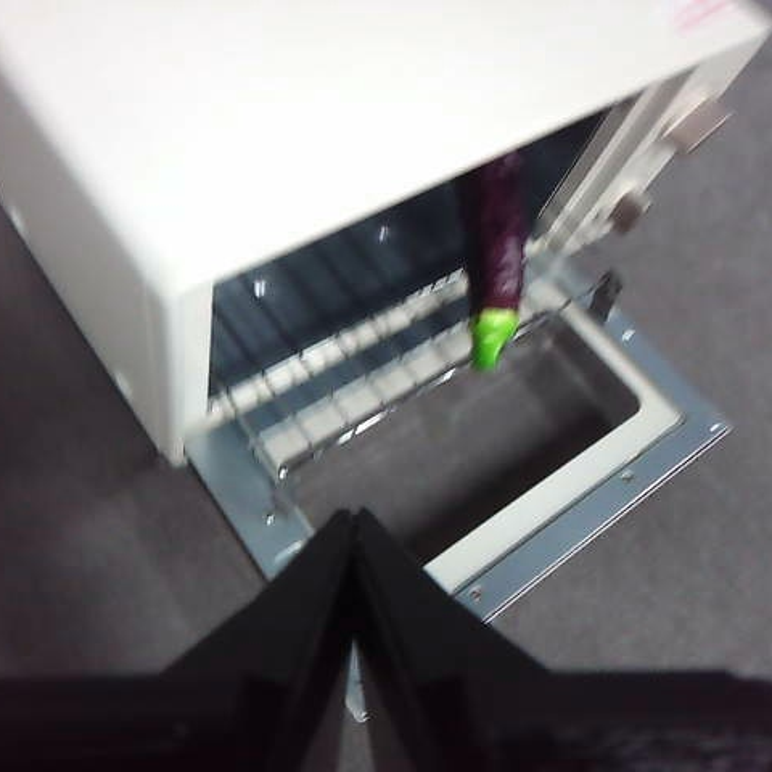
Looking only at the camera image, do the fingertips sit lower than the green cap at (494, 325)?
yes

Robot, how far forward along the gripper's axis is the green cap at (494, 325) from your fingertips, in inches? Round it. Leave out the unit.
11

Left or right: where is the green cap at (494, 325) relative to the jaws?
right

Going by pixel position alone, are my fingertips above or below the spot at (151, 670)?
above

